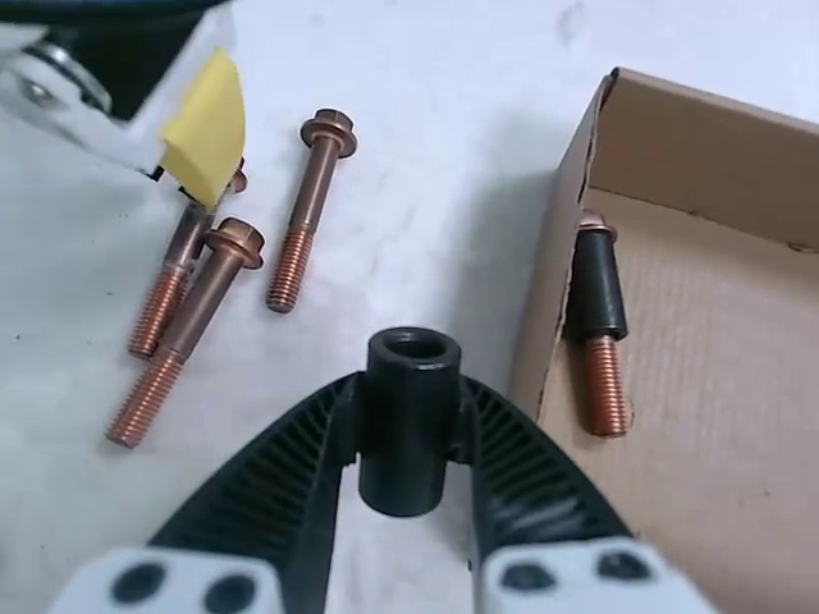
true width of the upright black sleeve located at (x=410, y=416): 0.020 meters
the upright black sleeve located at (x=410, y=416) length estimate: 0.042 meters
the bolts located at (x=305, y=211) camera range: 0.202 meters
